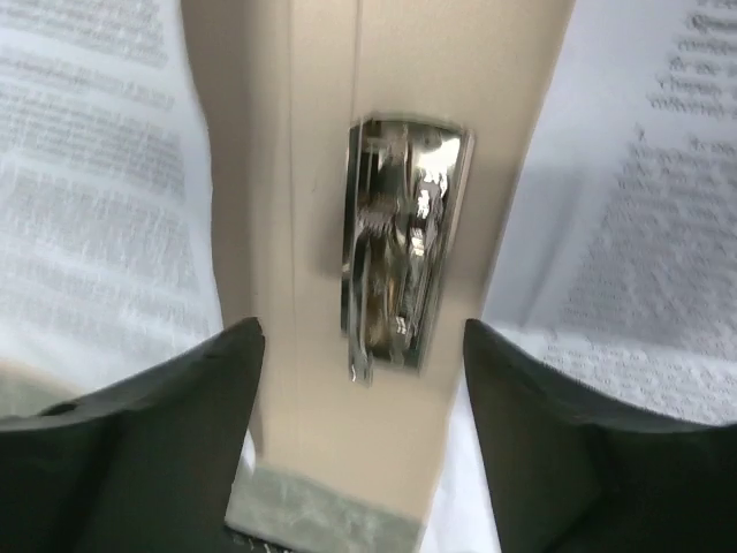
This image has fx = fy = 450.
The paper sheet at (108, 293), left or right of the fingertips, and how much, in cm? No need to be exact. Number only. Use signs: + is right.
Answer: -12
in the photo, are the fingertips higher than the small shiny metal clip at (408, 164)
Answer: no
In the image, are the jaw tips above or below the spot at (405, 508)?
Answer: above
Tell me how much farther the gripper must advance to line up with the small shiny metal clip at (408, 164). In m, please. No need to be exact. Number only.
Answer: 0.03
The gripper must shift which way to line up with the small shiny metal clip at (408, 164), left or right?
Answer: right
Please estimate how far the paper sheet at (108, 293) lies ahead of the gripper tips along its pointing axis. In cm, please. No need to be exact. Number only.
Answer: 5
